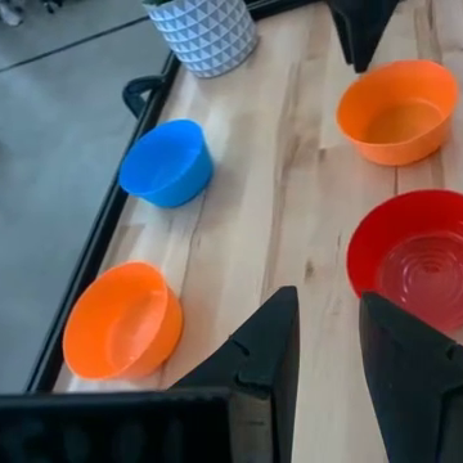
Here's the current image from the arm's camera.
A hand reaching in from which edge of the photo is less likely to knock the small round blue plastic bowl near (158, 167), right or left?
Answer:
right
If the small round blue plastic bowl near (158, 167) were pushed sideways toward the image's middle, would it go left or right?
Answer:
right
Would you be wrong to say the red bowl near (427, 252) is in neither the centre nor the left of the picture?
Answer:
no
